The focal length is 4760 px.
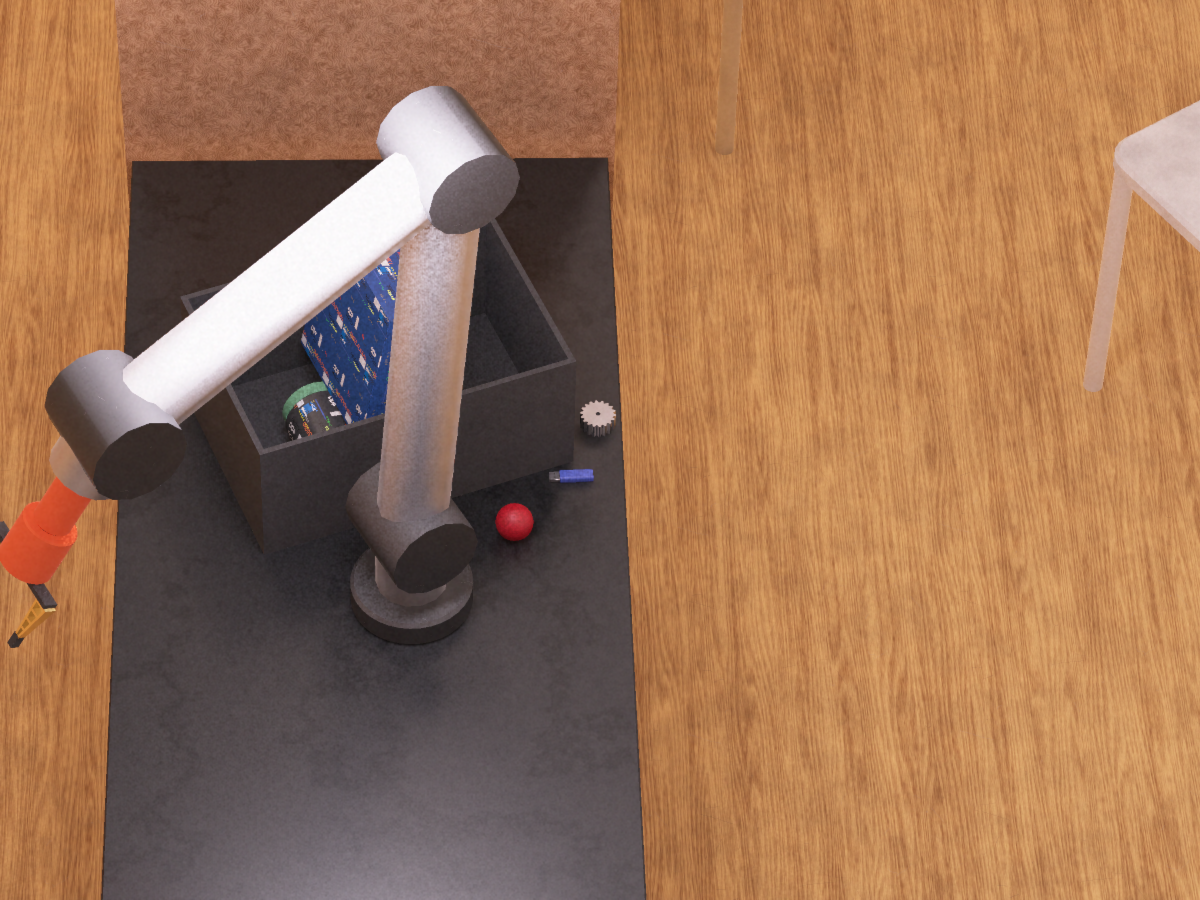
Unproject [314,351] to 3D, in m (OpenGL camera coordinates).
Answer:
(-0.329, 0.113, -5.480)

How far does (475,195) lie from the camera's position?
4.83 metres

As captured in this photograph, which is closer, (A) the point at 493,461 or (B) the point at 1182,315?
(A) the point at 493,461

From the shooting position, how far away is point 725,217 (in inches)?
273.70

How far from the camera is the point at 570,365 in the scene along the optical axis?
5.37m

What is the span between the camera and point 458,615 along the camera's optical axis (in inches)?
208.90

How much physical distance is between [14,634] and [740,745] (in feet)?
5.18

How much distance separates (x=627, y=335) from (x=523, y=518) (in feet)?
4.69

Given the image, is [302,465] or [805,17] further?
[805,17]

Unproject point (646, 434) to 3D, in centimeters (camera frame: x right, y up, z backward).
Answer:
(6.5, 2.2, -666.5)

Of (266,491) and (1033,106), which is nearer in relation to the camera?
(266,491)

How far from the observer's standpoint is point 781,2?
7.26m

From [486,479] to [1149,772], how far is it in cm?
125.7

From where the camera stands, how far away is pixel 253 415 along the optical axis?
5.53 meters

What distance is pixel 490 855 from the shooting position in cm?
511.7

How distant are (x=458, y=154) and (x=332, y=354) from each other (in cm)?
68.0

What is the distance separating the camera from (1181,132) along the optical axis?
6.44 m
